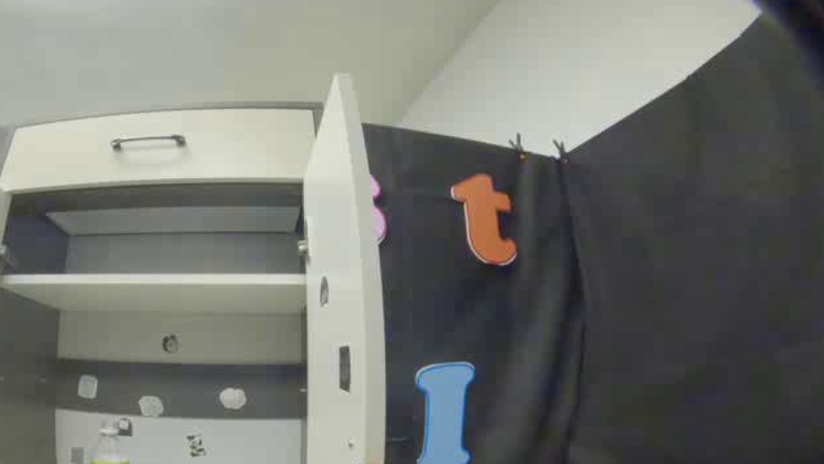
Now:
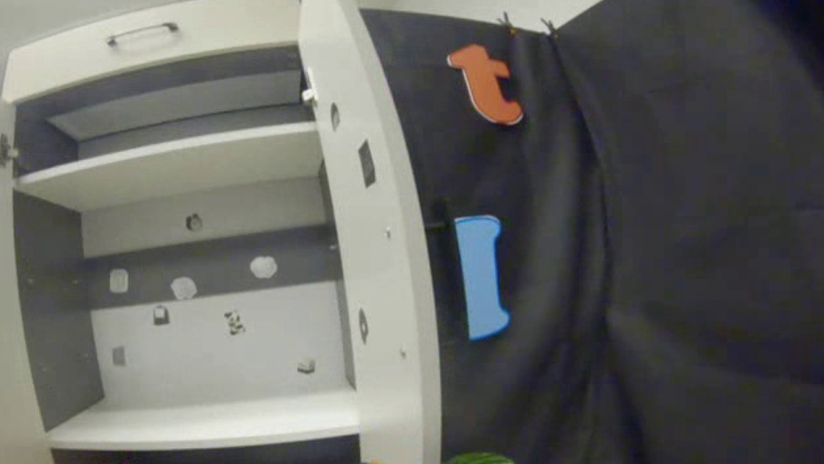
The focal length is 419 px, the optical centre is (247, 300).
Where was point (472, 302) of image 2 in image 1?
[431, 444]
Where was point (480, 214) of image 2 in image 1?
[454, 361]
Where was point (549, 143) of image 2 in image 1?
[538, 284]
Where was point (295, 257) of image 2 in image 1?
[264, 393]
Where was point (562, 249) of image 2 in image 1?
[534, 391]
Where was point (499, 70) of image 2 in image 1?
[501, 203]
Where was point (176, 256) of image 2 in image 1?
[148, 373]
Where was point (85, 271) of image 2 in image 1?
[56, 372]
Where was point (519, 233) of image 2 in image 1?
[492, 378]
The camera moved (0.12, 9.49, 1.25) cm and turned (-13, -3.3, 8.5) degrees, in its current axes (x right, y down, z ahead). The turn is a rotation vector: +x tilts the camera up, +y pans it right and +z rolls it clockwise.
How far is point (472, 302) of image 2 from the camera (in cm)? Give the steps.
Match in image 1: (431, 444)
Lens distortion: too large to triangulate
Depth by eye ≈ 87.3 cm
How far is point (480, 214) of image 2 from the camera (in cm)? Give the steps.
Match in image 1: (454, 361)
Lens distortion: too large to triangulate
Depth by eye ≈ 85.1 cm
